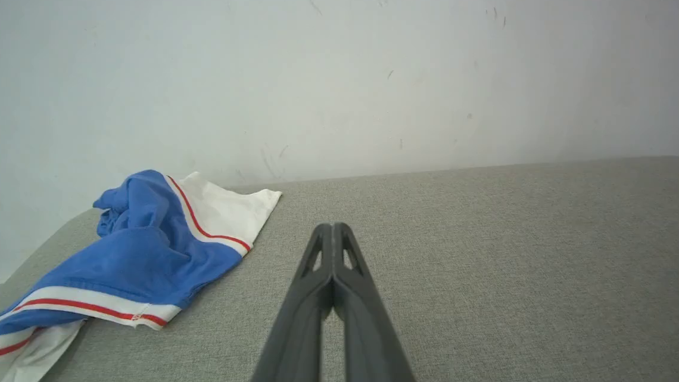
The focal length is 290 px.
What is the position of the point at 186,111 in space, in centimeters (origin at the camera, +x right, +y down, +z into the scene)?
(-26.9, -13.9, 52.1)

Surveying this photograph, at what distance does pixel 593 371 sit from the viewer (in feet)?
0.615

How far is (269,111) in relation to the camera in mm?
528

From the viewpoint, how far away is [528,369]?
19.3 centimetres

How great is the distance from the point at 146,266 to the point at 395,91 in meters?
0.449

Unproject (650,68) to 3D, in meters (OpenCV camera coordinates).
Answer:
(0.580, -0.230, 0.517)

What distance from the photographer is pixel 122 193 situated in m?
0.300

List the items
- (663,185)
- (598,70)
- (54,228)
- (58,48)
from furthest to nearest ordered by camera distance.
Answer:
(54,228)
(598,70)
(58,48)
(663,185)

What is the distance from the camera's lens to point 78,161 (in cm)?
55.9

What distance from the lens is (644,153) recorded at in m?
0.612

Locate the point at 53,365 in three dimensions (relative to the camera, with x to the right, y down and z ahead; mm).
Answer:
(-232, 141, 218)

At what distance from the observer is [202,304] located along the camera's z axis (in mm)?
256

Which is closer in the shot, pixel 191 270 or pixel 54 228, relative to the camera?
pixel 191 270

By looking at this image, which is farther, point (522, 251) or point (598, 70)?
point (598, 70)

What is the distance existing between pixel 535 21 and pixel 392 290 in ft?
1.649

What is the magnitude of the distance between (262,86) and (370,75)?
18.4cm

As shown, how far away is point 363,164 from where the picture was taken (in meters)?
0.596

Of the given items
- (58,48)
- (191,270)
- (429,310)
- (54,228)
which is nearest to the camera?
(429,310)

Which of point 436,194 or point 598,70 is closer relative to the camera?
point 436,194

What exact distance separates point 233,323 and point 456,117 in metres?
0.506

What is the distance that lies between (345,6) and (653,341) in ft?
1.701

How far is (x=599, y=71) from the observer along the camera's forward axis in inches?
20.39

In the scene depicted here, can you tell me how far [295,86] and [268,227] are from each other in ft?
0.894
